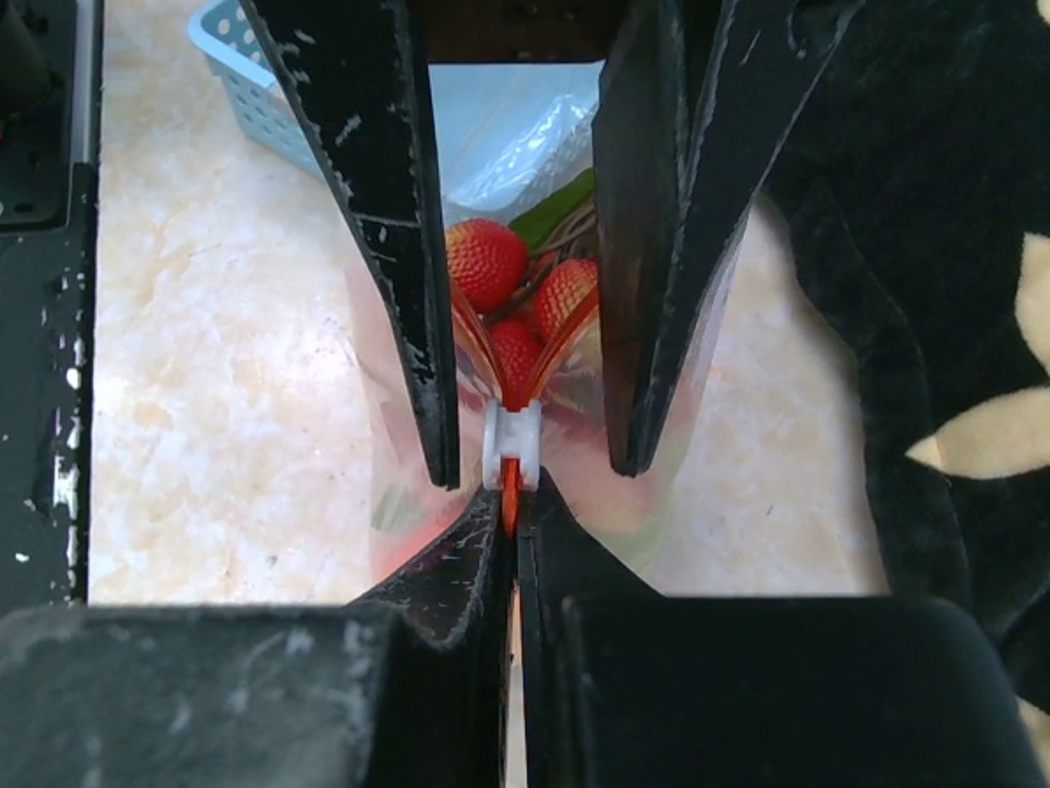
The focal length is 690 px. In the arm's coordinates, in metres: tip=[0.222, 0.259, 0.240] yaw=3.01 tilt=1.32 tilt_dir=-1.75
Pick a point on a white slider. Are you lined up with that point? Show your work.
White slider: at (510, 445)
Where the gripper would land, going straight down: (519, 478)
Error right in the picture ≈ -0.006 m
Error up in the picture ≈ -0.002 m
Picture right, in the arm's axes = (cos(yaw), sin(yaw)) = (cos(3.01), sin(3.01)) = (-0.991, 0.131)
Picture up, in the arm's axes = (-sin(yaw), cos(yaw)) = (-0.131, -0.991)
Move = error right × picture right + error up × picture up = -0.006 × (-0.991, 0.131) + (-0.002) × (-0.131, -0.991) = (0.006, 0.001) m
Goal = tip + move = (0.222, 0.259) + (0.006, 0.001) = (0.228, 0.260) m
Distance to move = √(0.006² + 0.001²) = 0.006 m
Lined up (within 0.02 m)? 0.006 < 0.02, so yes
